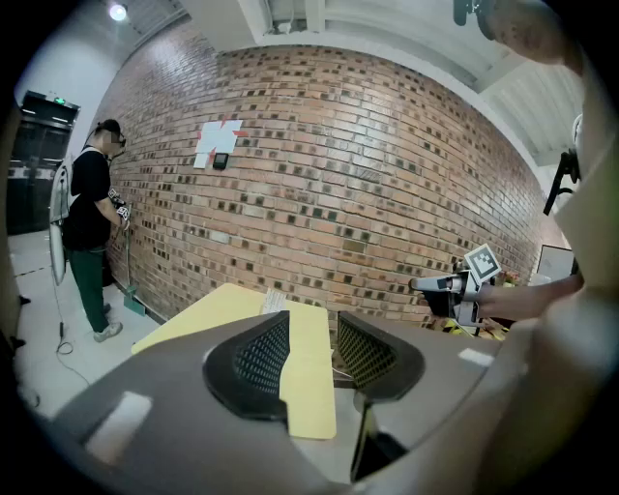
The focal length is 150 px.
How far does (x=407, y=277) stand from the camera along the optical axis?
737 millimetres

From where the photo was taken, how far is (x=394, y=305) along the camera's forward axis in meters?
0.766

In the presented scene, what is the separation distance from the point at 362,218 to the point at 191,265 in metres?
1.069

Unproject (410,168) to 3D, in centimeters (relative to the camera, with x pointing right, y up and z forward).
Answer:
(53.9, 41.2, 64.2)

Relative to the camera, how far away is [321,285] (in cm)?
76.4

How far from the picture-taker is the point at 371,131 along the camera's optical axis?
62.2cm

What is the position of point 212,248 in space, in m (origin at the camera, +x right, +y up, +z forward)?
(-0.580, -0.024, 0.766)

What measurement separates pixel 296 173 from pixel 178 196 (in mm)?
786

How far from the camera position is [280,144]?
65.9 cm

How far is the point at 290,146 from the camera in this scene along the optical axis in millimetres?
659

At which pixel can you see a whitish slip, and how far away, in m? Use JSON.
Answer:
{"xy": [274, 300], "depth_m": 0.589}

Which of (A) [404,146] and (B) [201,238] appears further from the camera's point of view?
(B) [201,238]

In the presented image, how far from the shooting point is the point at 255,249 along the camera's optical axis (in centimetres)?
75.2

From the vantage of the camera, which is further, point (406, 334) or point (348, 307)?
point (348, 307)

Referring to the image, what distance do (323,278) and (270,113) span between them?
0.964 metres

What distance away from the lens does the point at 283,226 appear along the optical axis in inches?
28.55

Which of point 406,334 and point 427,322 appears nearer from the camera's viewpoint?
point 406,334

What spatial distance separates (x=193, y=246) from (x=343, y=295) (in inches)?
37.51
